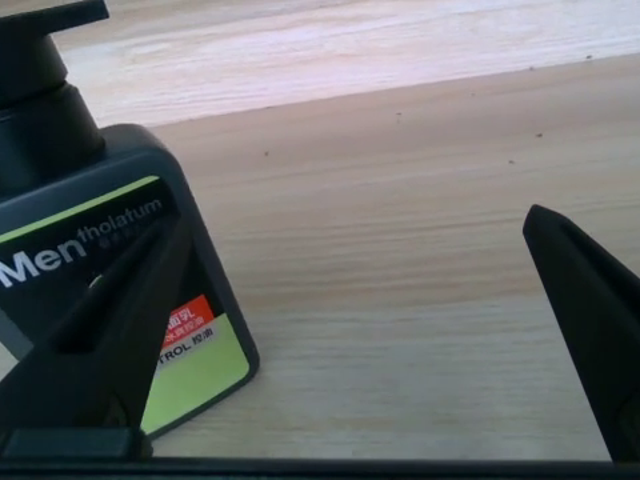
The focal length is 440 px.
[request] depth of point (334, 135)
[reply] 35 centimeters
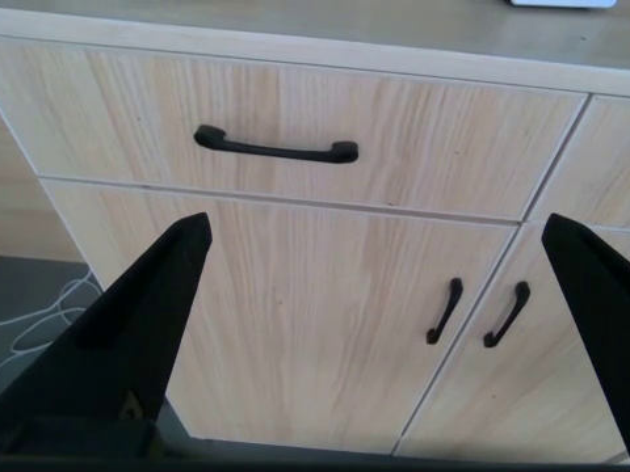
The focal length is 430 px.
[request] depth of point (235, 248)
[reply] 43 centimeters
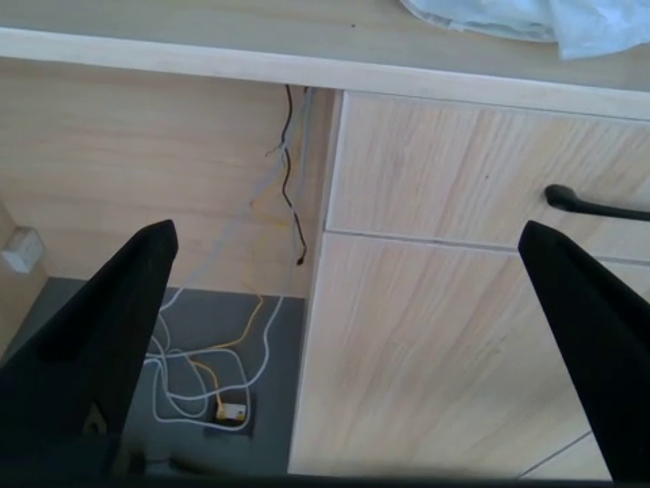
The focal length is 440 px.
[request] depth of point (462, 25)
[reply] 29 centimeters
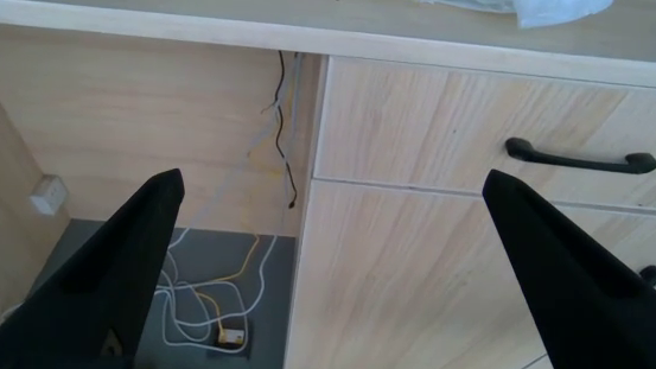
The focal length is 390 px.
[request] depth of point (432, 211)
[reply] 39 centimeters
